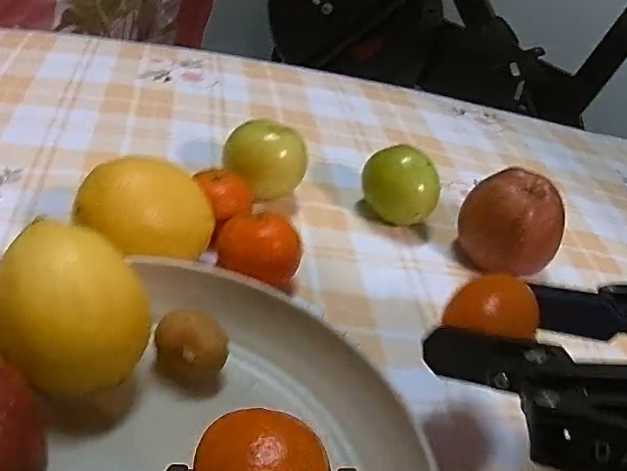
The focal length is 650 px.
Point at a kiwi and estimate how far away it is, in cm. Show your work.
Pixel: (192, 345)
Edges: (173, 383), (204, 314)
Span in the image = sqrt((204 - 173)^2 + (383 - 314)^2) = 76 px
Physical span: about 2.9 cm
Depth = focal length * physical span / span in the image = 650 * 2.9 / 76 = 24.8 cm
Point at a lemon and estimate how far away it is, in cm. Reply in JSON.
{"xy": [69, 309], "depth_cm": 20.4}
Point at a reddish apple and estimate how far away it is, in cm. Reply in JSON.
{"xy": [510, 221], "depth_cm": 33.5}
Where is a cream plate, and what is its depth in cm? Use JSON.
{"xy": [308, 361], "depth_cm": 26.0}
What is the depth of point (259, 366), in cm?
26.6
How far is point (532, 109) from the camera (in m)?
1.175
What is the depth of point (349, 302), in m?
0.321
